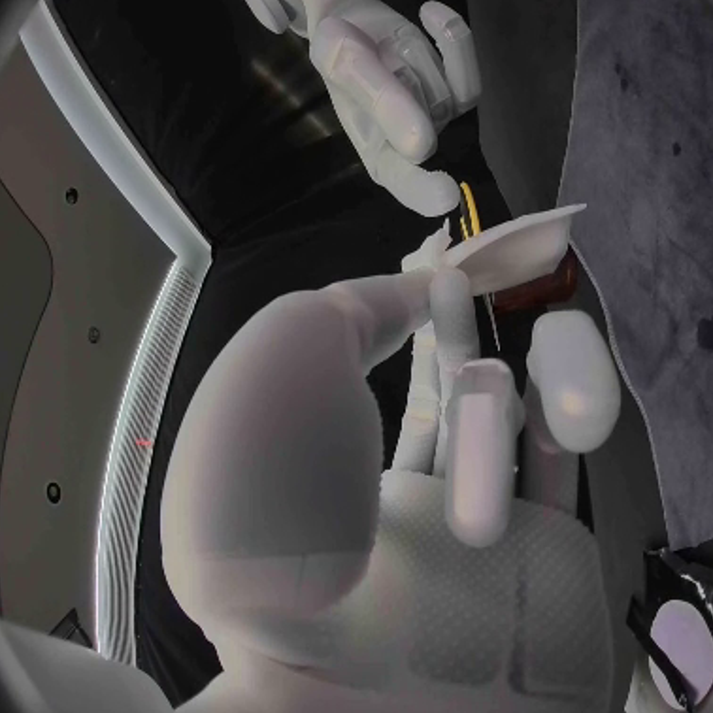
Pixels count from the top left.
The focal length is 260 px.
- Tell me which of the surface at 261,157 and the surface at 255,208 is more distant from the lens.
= surface at 255,208
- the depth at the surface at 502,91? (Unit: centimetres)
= 30.4
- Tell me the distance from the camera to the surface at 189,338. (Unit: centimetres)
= 129.7
